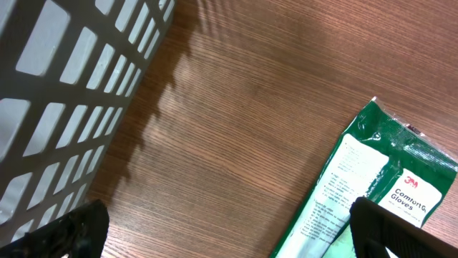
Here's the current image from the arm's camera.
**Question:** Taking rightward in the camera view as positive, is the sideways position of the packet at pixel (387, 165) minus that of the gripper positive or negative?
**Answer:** positive

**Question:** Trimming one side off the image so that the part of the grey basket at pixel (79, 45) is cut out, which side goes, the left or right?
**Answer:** left

